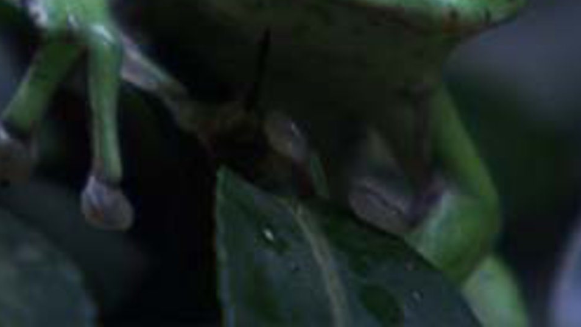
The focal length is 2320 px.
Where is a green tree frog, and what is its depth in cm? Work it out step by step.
Location: (287, 8)
Edge pixels: (25, 3), (516, 8)
Apparent span = √((516 − 25)² + (8 − 3)²) = 491 px
Actual span ≈ 2.9 cm
Distance from the camera = focal length × actual span / apparent span = 2320 × 2.9 / 491 = 13.7 cm
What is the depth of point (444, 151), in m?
0.15
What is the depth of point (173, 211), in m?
0.14
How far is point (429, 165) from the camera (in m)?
0.15
